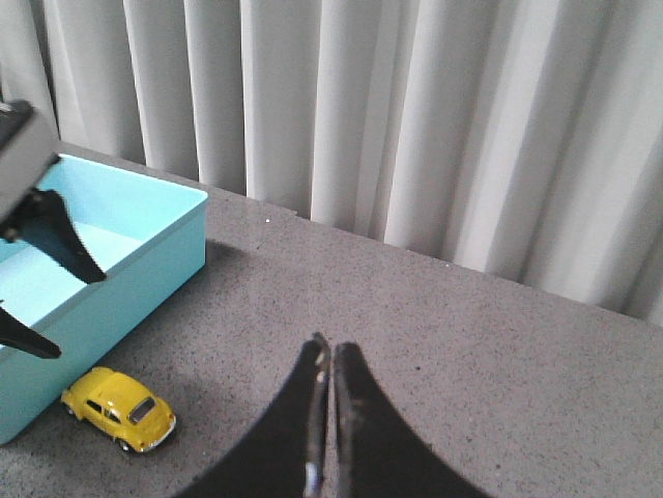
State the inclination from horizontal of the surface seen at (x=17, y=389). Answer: about 85°
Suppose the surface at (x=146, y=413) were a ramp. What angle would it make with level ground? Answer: about 31°
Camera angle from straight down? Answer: about 56°
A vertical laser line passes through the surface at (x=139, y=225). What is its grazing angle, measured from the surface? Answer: about 0°
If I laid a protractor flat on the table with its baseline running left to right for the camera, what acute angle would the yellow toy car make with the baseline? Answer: about 27°
